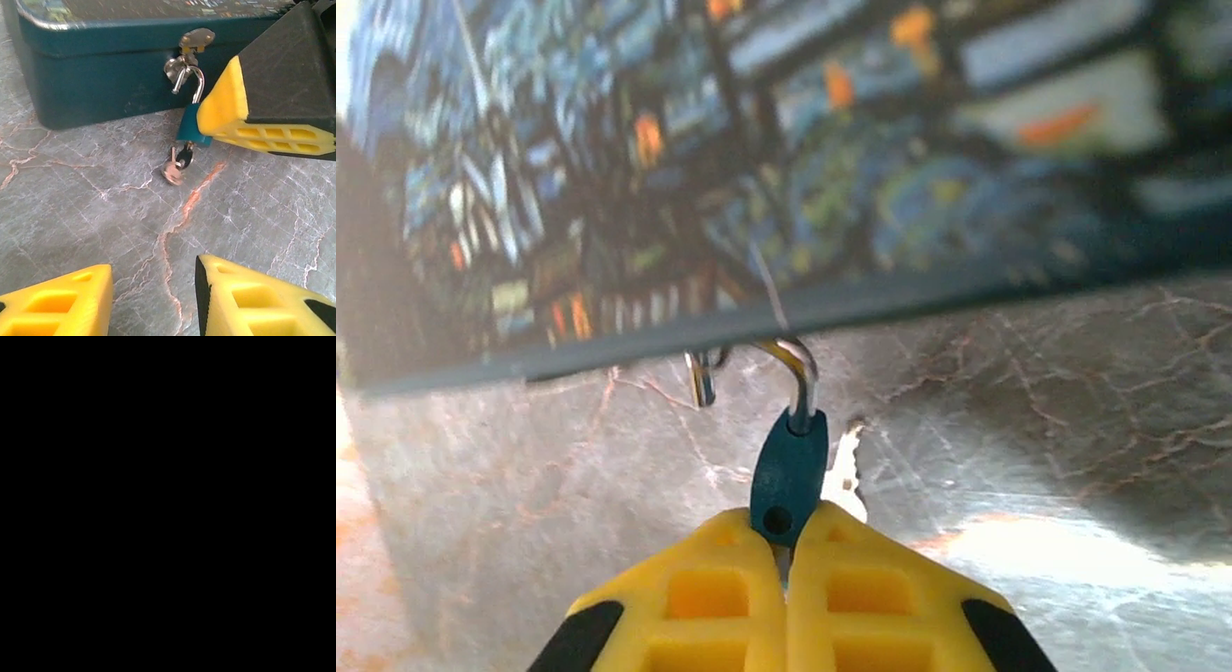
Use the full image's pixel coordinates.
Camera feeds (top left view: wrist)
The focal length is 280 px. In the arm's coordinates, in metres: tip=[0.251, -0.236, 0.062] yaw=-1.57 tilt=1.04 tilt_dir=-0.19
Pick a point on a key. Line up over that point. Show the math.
Key: pixel (174, 168)
Going straight down, the gripper lands at: (123, 292)
Gap right in the image: about 0.027 m
Gap up in the image: about 0.072 m
Image right, in the arm's axes = (cos(yaw), sin(yaw)) = (cos(-1.57), sin(-1.57)) = (0.001, -1.000)
Image up, in the arm's axes = (-sin(yaw), cos(yaw)) = (1.000, 0.001)
Move = gap right * image right + gap up * image up = 0.027 * (0.001, -1.000) + 0.072 * (1.000, 0.001) = (0.072, -0.027) m
Target = tip + move = (0.251, -0.236) + (0.072, -0.027) = (0.323, -0.263) m
Distance to move = sqrt(0.072^2 + (-0.027)^2) = 0.077 m
Lined up already (within 0.02 m)? 0.077 >= 0.02, so no
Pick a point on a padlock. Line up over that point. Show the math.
Padlock: pixel (191, 124)
Going straight down, the gripper lands at: (123, 292)
Gap right in the image: about 0.029 m
Gap up in the image: about 0.086 m
Image right, in the arm's axes = (cos(yaw), sin(yaw)) = (cos(-1.57), sin(-1.57)) = (0.001, -1.000)
Image up, in the arm's axes = (-sin(yaw), cos(yaw)) = (1.000, 0.001)
Move = gap right * image right + gap up * image up = 0.029 * (0.001, -1.000) + 0.086 * (1.000, 0.001) = (0.086, -0.029) m
Target = tip + move = (0.251, -0.236) + (0.086, -0.029) = (0.337, -0.265) m
Distance to move = sqrt(0.086^2 + (-0.029)^2) = 0.091 m
Lined up already (within 0.02 m)? 0.091 >= 0.02, so no
